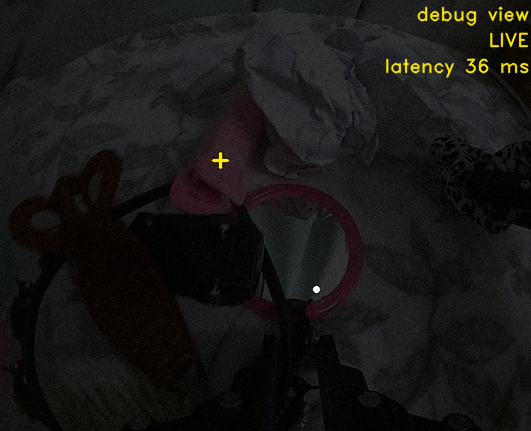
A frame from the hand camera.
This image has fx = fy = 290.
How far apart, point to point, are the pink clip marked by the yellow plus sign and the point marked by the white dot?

7.3 cm

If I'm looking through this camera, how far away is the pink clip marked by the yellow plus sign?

13.0 cm

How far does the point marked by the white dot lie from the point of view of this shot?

13.1 cm

